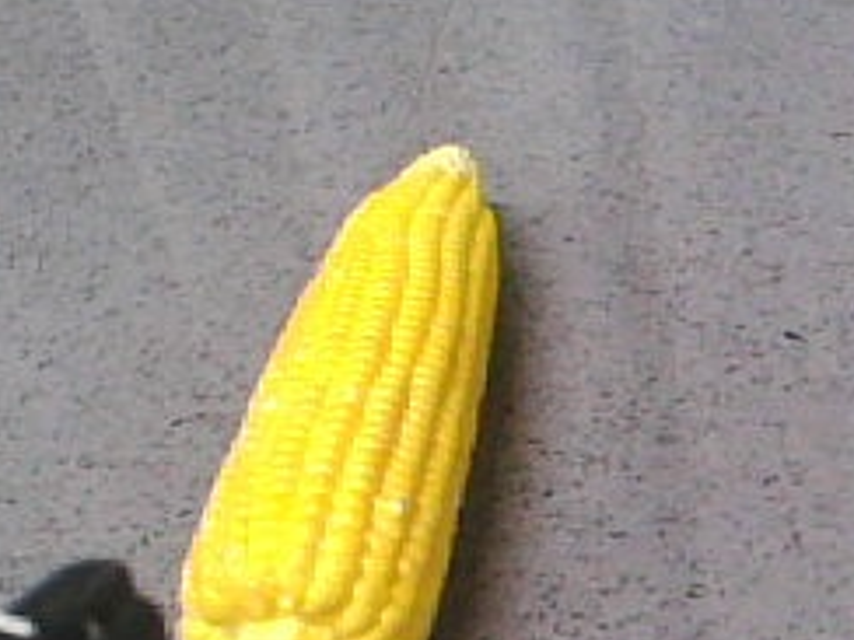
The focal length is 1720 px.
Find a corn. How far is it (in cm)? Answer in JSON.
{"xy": [320, 554], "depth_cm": 32.7}
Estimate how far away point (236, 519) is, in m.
0.336
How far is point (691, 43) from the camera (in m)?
0.573
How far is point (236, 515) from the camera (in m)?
0.337
